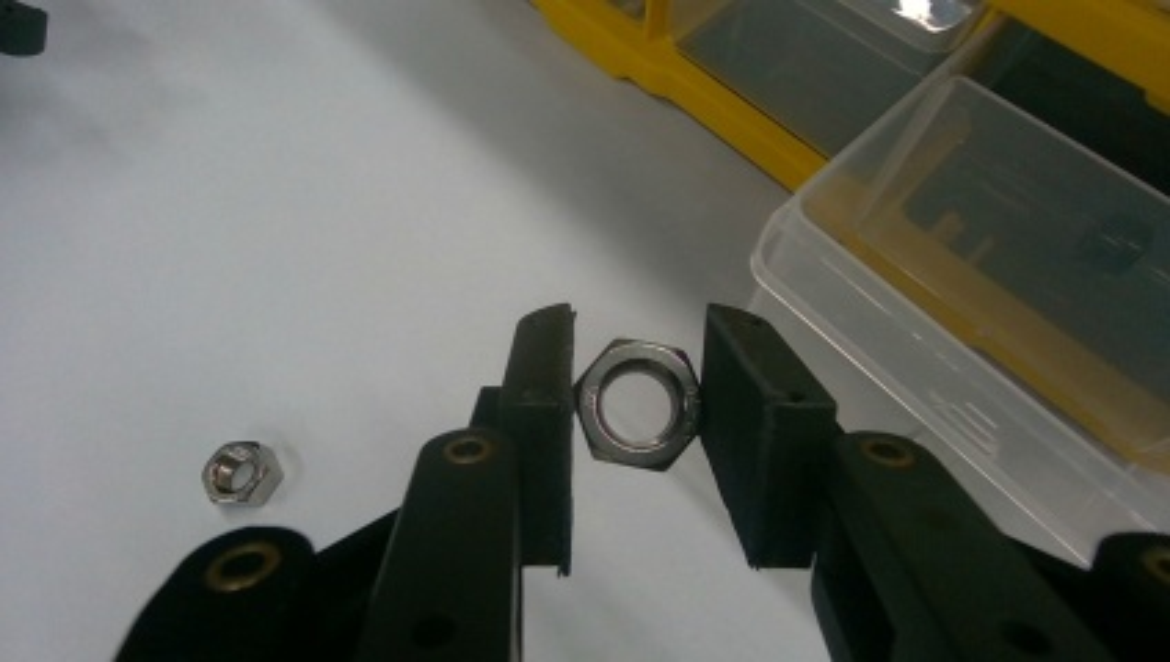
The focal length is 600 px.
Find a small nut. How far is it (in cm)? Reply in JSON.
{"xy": [241, 473], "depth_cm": 21.4}
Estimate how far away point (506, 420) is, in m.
0.076
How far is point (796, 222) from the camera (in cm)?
13.2
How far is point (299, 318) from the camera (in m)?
0.240
